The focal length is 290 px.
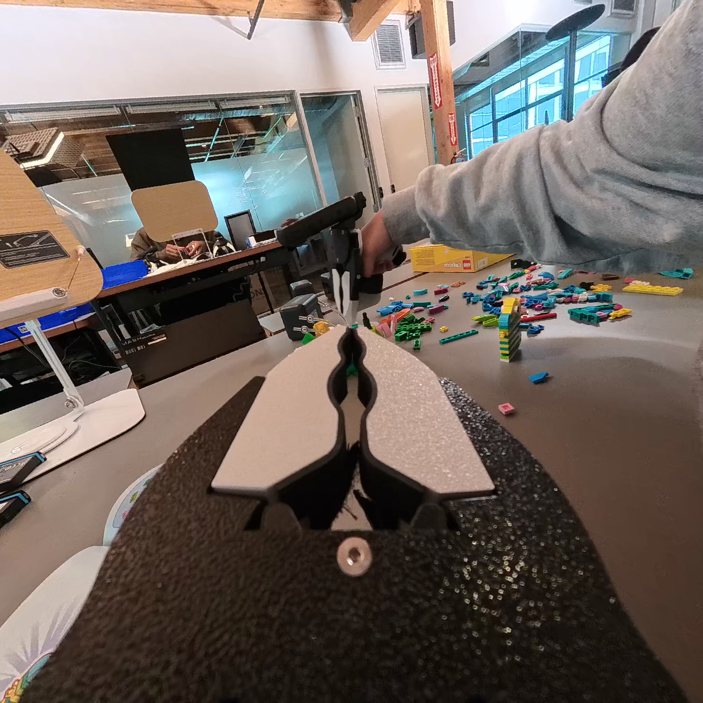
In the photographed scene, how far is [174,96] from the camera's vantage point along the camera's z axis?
3.01 metres

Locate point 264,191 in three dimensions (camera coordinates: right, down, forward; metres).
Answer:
(-1.098, -2.018, 3.724)

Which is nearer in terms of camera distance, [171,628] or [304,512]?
[171,628]

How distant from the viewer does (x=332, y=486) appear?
73 millimetres

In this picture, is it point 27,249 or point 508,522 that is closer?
point 508,522

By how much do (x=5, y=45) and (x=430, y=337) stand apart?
433.8cm

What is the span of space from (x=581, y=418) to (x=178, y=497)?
9.53 inches

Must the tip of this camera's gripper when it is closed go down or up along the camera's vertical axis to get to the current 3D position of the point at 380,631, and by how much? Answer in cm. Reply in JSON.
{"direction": "down", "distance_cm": 4.9}

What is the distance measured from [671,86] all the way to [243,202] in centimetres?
411.3

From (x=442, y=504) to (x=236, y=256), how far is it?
5.807ft

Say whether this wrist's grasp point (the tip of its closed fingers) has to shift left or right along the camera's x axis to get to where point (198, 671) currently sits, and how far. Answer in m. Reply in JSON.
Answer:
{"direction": "left", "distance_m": 0.020}

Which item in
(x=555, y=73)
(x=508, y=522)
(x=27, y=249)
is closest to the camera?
(x=508, y=522)

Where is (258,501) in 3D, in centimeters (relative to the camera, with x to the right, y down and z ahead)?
(-1.9, 3.1, 6.2)

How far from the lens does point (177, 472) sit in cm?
6.6

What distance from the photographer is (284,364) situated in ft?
0.33

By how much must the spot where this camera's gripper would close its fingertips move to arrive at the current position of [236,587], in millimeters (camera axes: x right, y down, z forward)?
(-18, 46, -98)

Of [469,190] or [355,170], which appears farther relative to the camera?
[355,170]

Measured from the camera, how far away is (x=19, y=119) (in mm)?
2616

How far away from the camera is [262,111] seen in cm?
353.0

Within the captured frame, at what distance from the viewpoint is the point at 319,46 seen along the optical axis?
359.8 cm

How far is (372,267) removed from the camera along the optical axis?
42.4cm

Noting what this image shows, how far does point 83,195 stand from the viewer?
2955 mm

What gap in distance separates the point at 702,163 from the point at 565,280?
0.28 meters

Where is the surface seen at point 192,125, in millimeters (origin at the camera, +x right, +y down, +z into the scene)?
(-1738, -2470, 3222)

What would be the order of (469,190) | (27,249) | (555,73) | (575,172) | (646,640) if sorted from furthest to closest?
(555,73) > (27,249) > (469,190) > (575,172) > (646,640)

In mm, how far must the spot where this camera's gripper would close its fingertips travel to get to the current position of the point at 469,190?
275

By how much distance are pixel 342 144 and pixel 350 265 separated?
5136mm
